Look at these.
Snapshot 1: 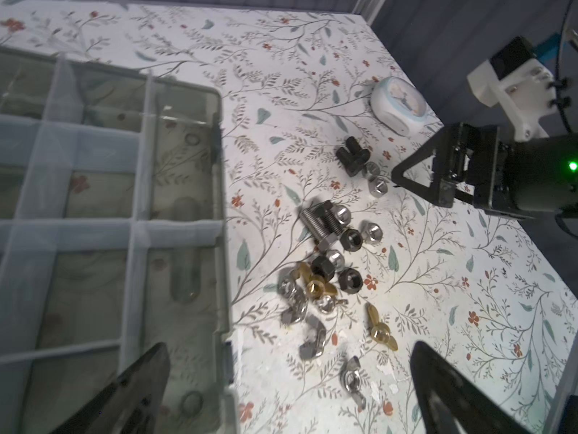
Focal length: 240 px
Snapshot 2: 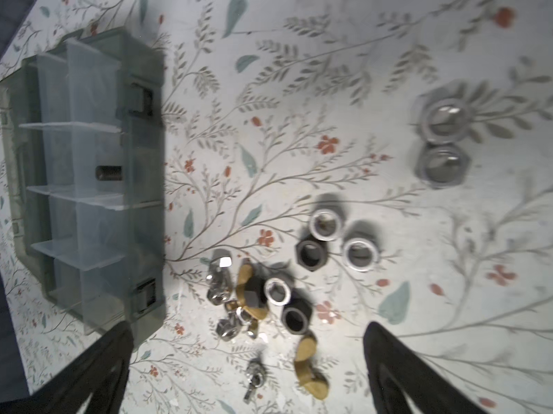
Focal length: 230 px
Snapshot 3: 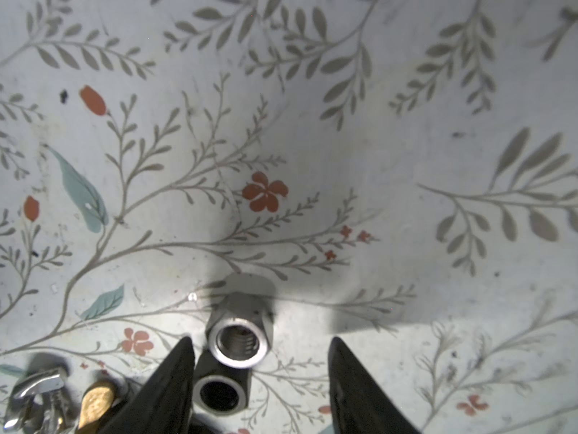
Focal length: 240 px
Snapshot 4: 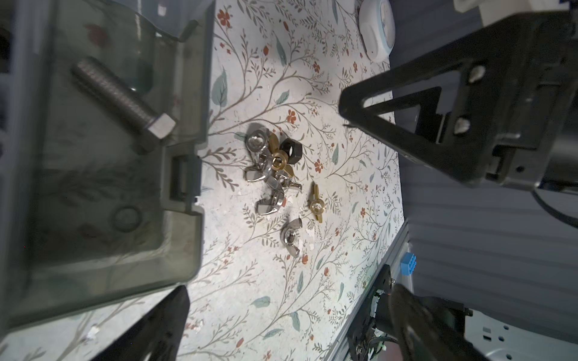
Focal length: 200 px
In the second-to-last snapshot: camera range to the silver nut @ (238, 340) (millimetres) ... 97
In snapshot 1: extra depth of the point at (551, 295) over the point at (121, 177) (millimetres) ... 171
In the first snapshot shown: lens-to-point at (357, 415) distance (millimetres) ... 230
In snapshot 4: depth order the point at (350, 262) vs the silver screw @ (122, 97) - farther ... point at (350, 262)
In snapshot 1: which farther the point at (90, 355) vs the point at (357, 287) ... point at (357, 287)
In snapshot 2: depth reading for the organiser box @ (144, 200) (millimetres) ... 221
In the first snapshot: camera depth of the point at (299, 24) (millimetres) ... 459
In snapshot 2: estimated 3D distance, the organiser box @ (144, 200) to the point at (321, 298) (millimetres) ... 188
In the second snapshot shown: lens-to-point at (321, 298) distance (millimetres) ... 199
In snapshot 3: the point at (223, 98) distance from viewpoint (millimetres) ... 75
